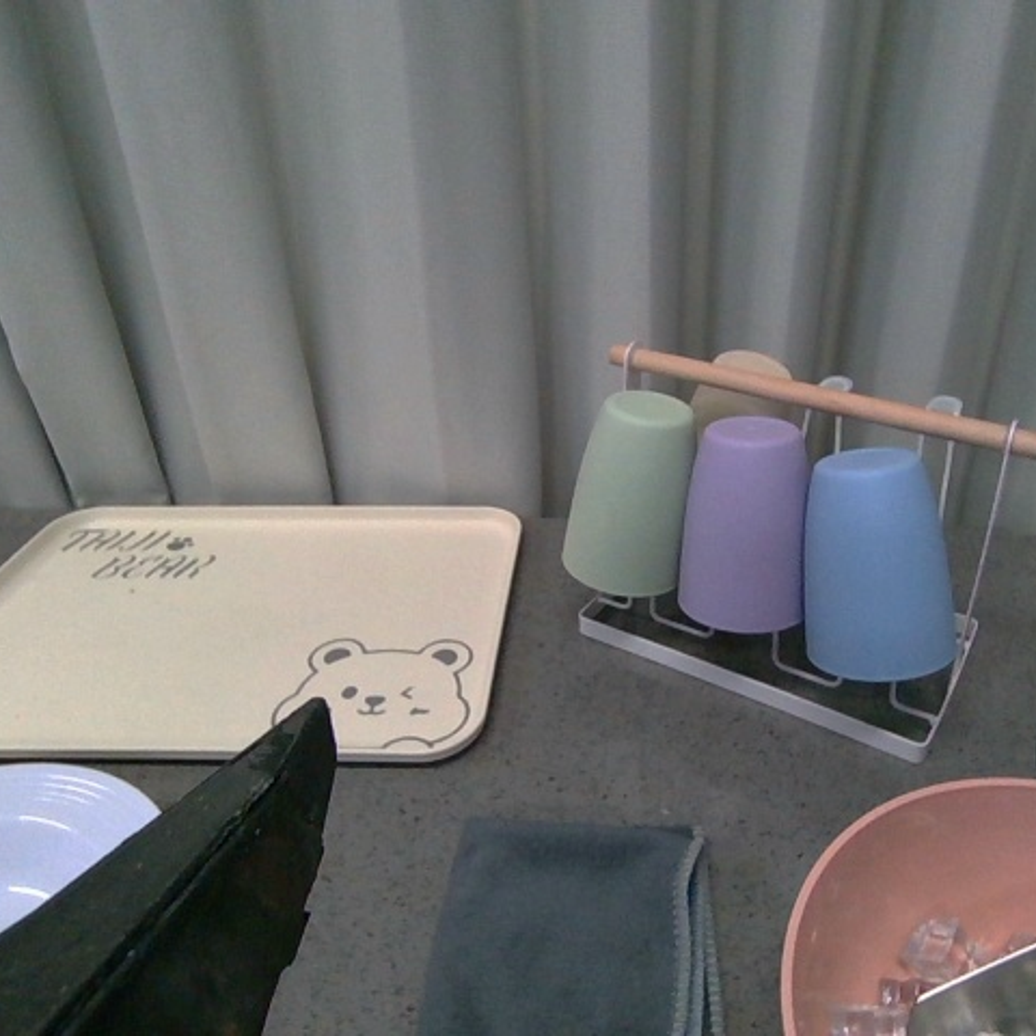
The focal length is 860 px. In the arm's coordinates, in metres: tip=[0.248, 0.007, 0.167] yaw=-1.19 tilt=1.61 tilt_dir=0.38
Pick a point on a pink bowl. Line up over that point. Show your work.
Pink bowl: at (922, 875)
Where the gripper would land: below the picture
Error right in the picture: about 0.113 m
Error up in the picture: about 0.158 m
Picture right, in the arm's axes = (cos(yaw), sin(yaw)) = (cos(-1.19), sin(-1.19)) = (0.372, -0.928)
Picture up, in the arm's axes = (-sin(yaw), cos(yaw)) = (0.928, 0.372)
Move = error right * picture right + error up * picture up = 0.113 * (0.372, -0.928) + 0.158 * (0.928, 0.372) = (0.189, -0.046) m
Target = tip + move = (0.248, 0.007) + (0.189, -0.046) = (0.437, -0.039) m
Length of the move = sqrt(0.189^2 + (-0.046)^2) = 0.195 m
Lined up before moving (within 0.02 m)? 0.195 >= 0.02, so no
